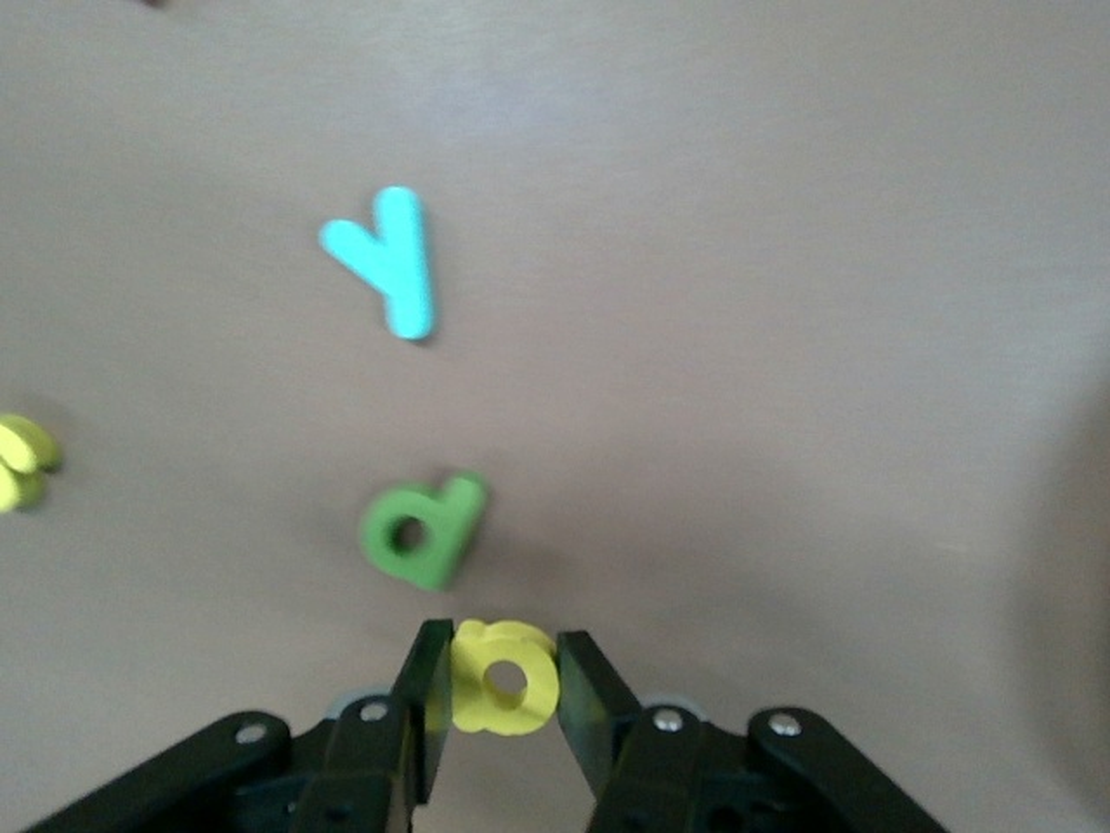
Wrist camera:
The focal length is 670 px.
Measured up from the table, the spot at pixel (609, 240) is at 0.0cm.
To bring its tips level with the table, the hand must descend 2.0cm.
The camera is 17.0cm above the table.
